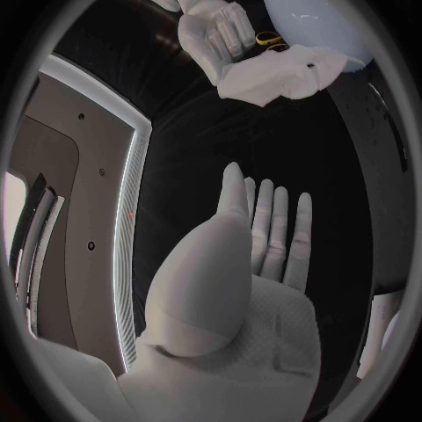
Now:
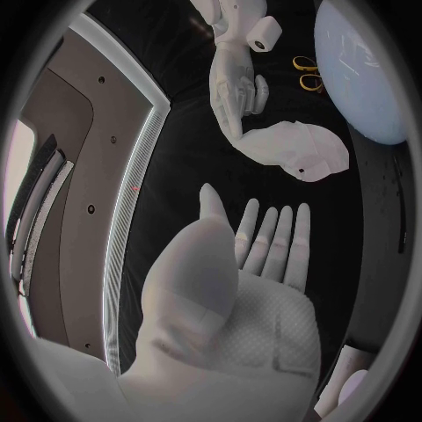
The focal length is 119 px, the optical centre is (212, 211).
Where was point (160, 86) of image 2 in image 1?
[138, 109]
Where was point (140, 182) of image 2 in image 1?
[135, 207]
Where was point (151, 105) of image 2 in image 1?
[133, 129]
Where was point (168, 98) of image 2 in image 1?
[148, 119]
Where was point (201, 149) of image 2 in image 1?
[188, 157]
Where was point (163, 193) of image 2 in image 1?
[159, 211]
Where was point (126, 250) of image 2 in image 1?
[132, 278]
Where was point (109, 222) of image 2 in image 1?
[111, 254]
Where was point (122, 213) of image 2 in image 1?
[123, 242]
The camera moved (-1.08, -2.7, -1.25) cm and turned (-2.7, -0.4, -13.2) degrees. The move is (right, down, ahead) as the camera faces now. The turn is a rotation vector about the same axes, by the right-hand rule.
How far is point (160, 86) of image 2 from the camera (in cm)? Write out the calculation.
Match in image 1: (138, 109)
Lens distortion: too large to triangulate
Depth ~ 128.5 cm
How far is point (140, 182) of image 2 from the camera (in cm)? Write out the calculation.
Match in image 1: (135, 207)
Lens distortion: too large to triangulate
Depth ~ 122.8 cm
